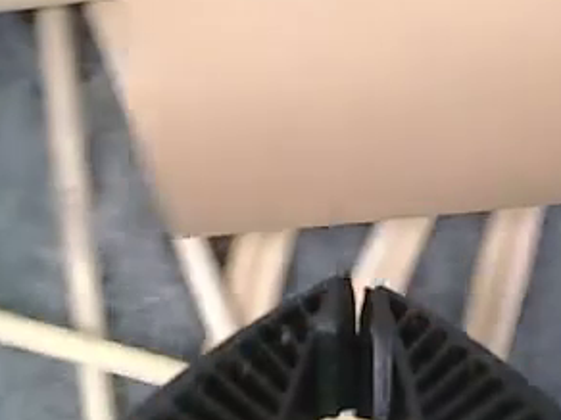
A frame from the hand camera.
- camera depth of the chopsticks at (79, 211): 7 inches
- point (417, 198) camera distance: 6 inches
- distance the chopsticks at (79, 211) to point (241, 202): 2 inches
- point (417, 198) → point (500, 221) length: 2 inches
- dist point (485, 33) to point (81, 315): 4 inches
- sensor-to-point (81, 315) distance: 7 inches
